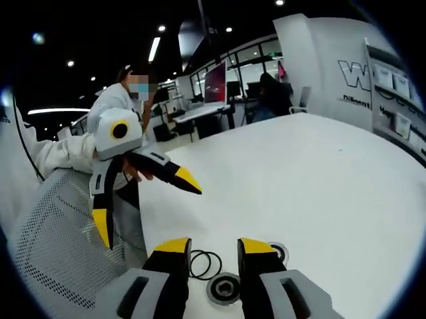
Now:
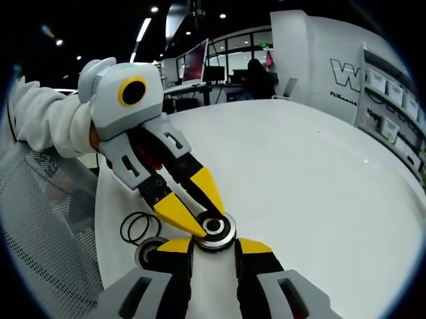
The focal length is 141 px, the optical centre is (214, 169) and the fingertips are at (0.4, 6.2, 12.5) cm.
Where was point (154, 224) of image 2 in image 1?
[216, 261]
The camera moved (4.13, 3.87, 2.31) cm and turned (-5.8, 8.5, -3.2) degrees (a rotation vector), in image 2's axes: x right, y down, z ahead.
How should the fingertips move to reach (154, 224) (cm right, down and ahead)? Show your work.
In image 1: (216, 261)
Lens distortion: too large to triangulate
Depth ≈ 14.3 cm
Right of the camera ≈ -6.9 cm
Down from the camera ≈ 6.5 cm
Offset = (right, down, depth) - fingertips = (-6.9, 6.5, 14.3) - (0.4, 6.2, 12.5) = (-7.3, 0.3, 1.8) cm
Between the fingers? no
